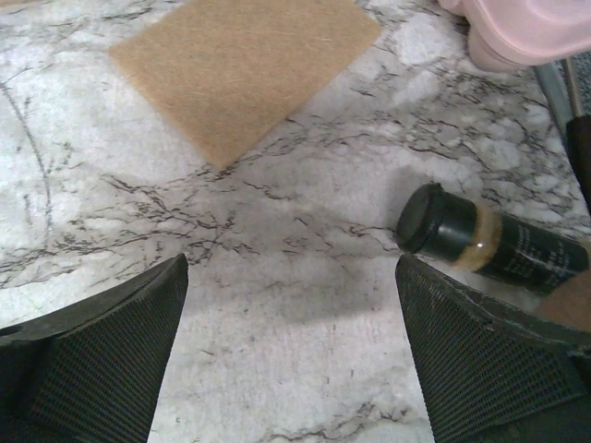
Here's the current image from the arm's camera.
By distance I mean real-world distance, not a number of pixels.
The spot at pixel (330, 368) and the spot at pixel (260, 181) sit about 114 mm from each other.
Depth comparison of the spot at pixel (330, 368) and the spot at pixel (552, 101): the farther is the spot at pixel (552, 101).
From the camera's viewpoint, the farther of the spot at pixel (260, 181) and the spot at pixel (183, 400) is the spot at pixel (260, 181).
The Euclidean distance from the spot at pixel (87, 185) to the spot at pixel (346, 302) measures 162 mm.
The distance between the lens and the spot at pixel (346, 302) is 207 mm.
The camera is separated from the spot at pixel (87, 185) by 204 mm.
